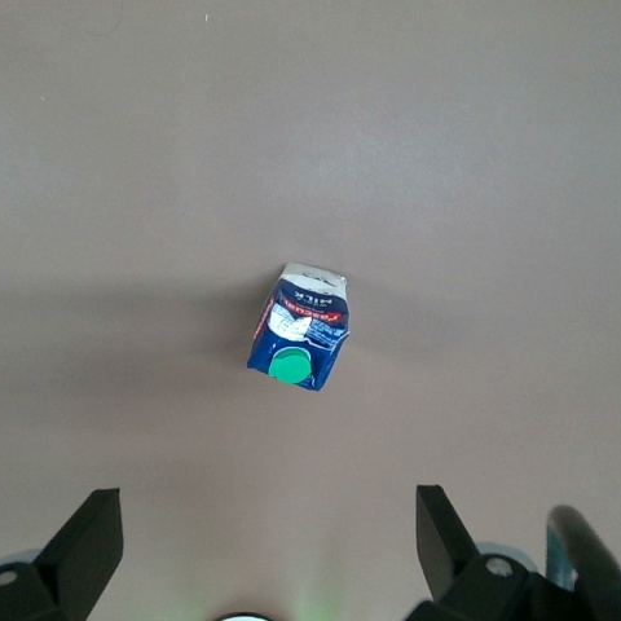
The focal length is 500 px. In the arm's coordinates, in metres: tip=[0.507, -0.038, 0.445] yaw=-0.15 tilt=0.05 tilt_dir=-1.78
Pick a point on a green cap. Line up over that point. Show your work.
Green cap: pixel (291, 361)
Spot straight below the gripper: (286, 334)
Error right in the picture ≈ 0.004 m
Error up in the picture ≈ -0.023 m
Picture right, in the arm's axes = (cos(yaw), sin(yaw)) = (cos(-0.15), sin(-0.15)) = (0.989, -0.149)
Picture up, in the arm's axes = (-sin(yaw), cos(yaw)) = (0.149, 0.989)
Move = error right × picture right + error up × picture up = 0.004 × (0.989, -0.149) + (-0.023) × (0.149, 0.989) = (0.001, -0.023) m
Goal = tip + move = (0.507, -0.038) + (0.001, -0.023) = (0.508, -0.061) m
Length of the move = √(0.001² + (-0.023)²) = 0.023 m
Lined up before the move (within 0.02 m)? 0.023 ≥ 0.02, so no
